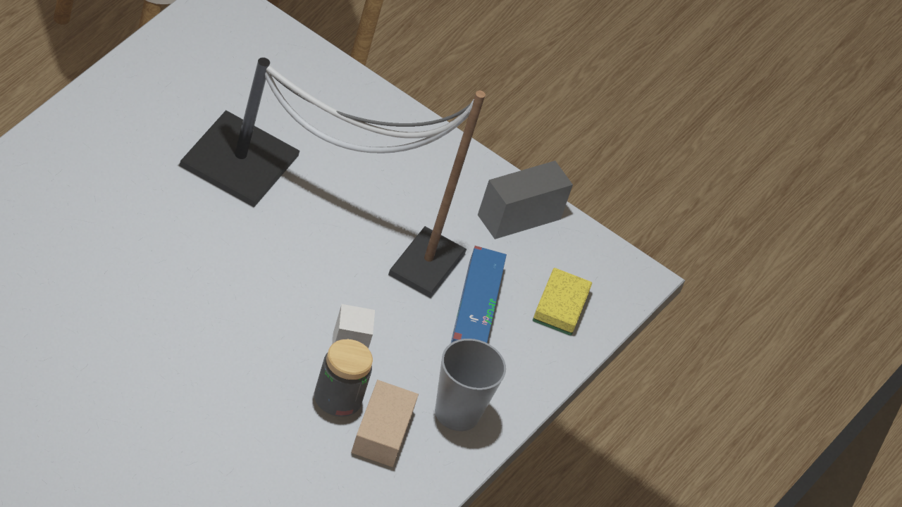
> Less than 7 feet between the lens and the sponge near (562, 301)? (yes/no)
no
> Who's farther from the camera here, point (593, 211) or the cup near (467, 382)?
point (593, 211)
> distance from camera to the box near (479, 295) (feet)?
~16.7 feet
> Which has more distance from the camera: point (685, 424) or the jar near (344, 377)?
point (685, 424)
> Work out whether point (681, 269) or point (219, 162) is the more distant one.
point (681, 269)
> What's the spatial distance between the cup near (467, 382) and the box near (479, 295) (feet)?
~0.5 feet
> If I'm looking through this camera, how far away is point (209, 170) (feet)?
~16.9 feet
